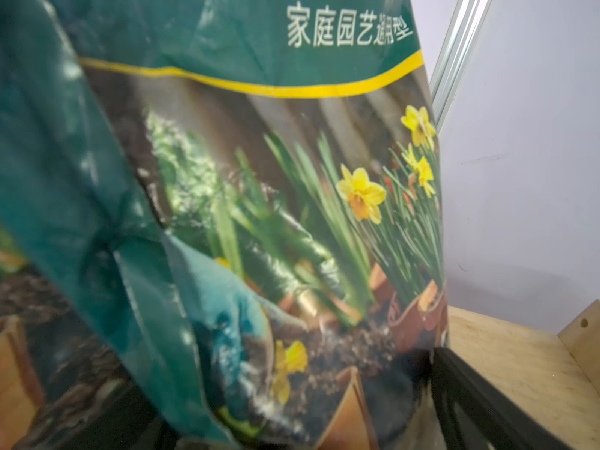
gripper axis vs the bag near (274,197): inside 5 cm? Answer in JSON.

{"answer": false}

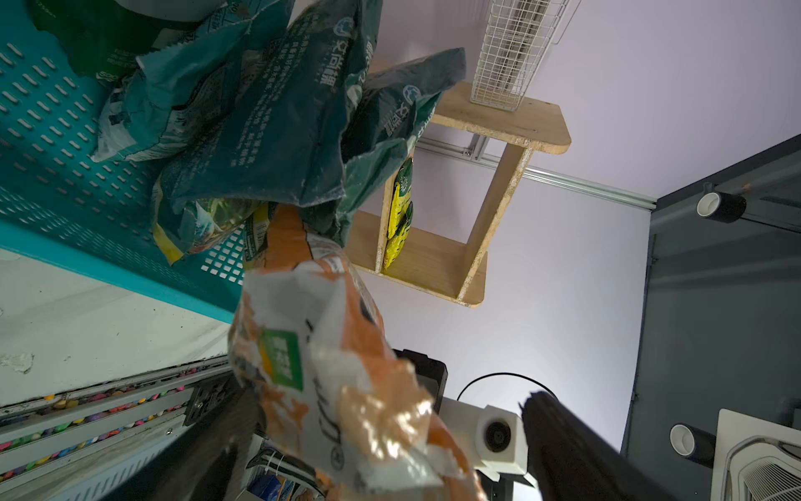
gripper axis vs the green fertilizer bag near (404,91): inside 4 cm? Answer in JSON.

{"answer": false}

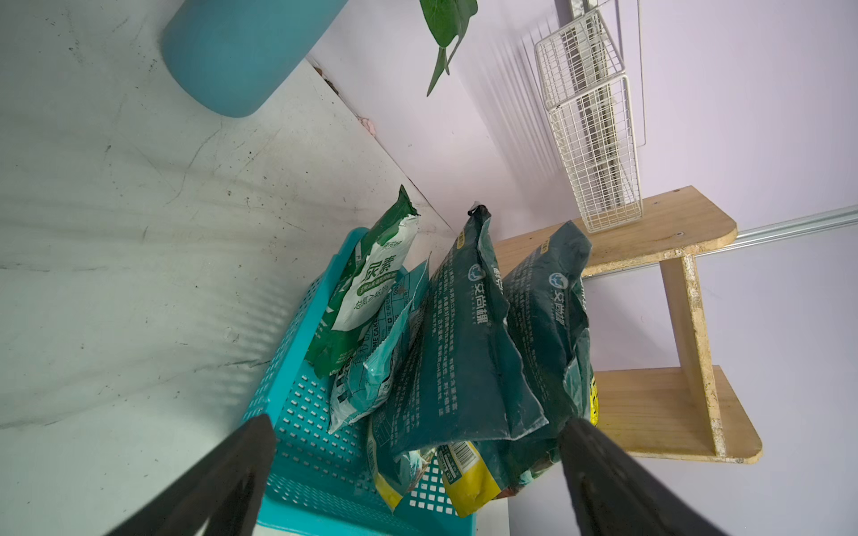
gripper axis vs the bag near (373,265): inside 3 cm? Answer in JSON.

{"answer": false}

